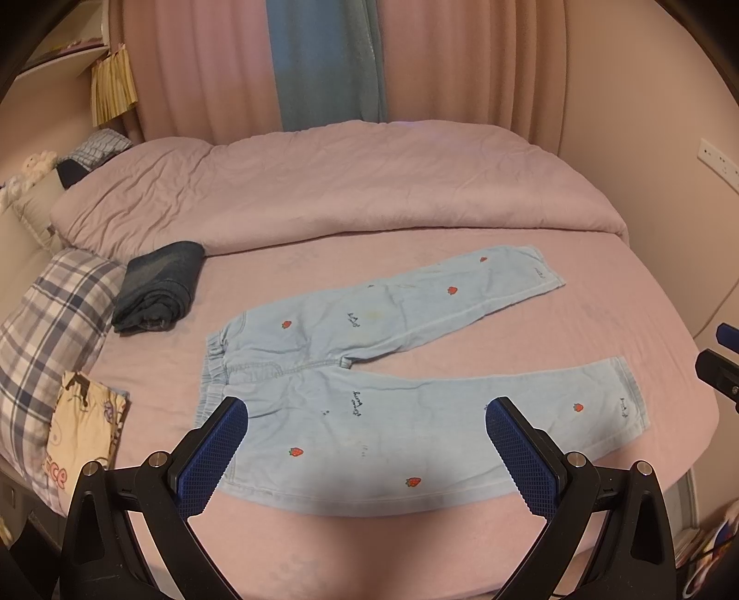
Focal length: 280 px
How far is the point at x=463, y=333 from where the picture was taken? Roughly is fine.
Somewhere near 0.46 m.

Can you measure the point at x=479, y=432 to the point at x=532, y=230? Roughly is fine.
My estimate is 0.56 m.

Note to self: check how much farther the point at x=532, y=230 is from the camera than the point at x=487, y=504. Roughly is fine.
It's 0.37 m farther away.

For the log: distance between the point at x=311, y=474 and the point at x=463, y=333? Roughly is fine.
Somewhere around 0.32 m.

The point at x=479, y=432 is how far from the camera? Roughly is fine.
Somewhere near 0.35 m.

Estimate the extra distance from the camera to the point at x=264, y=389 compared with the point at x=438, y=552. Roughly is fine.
0.16 m farther.

